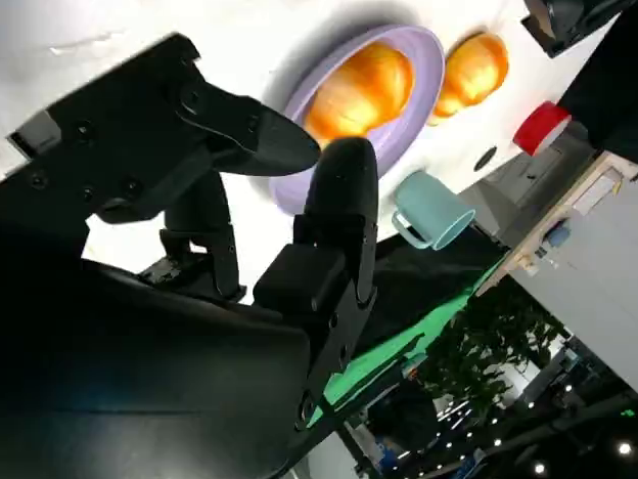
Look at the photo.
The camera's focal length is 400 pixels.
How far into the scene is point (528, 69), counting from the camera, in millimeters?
564 millimeters

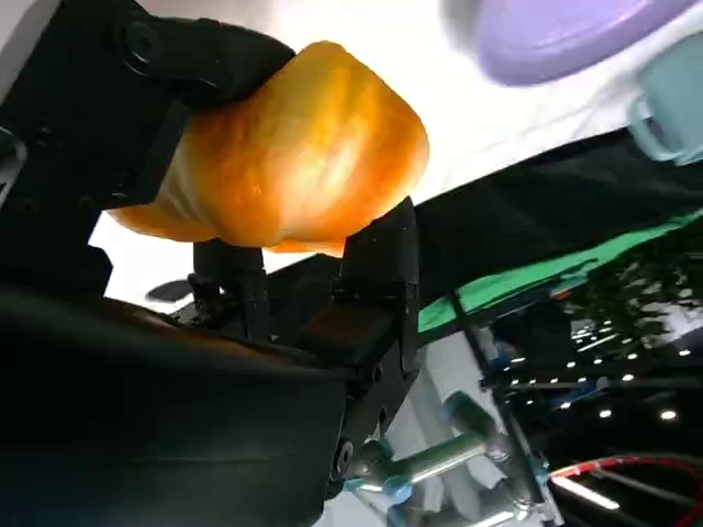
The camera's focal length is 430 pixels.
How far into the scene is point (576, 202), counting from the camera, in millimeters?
880 millimeters

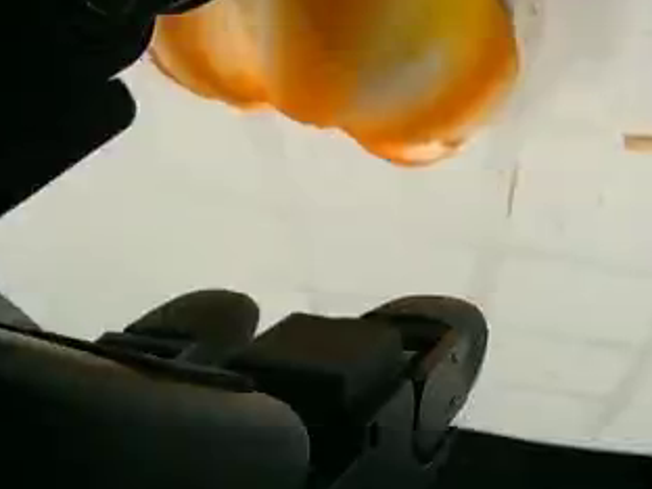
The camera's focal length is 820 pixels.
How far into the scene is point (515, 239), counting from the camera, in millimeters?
328 millimeters

